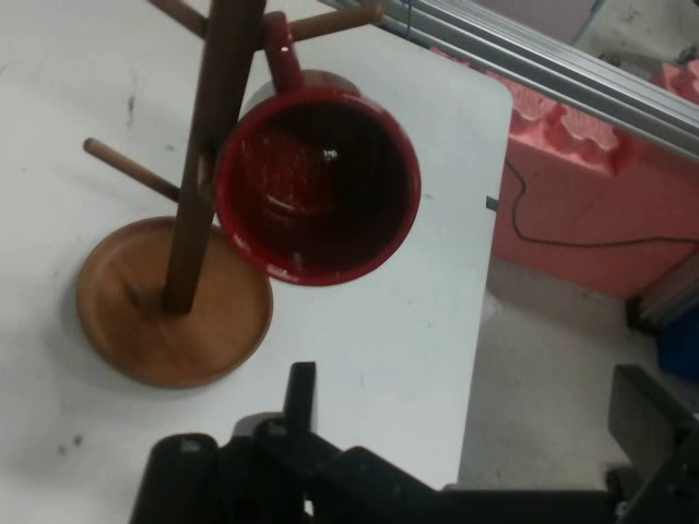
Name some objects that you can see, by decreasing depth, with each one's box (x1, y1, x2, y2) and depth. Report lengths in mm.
1. pink foam block: [487, 61, 699, 298], 1254 mm
2. aluminum rail: [380, 0, 699, 160], 1013 mm
3. wooden mug rack: [78, 0, 382, 388], 505 mm
4. red mug: [215, 12, 420, 286], 404 mm

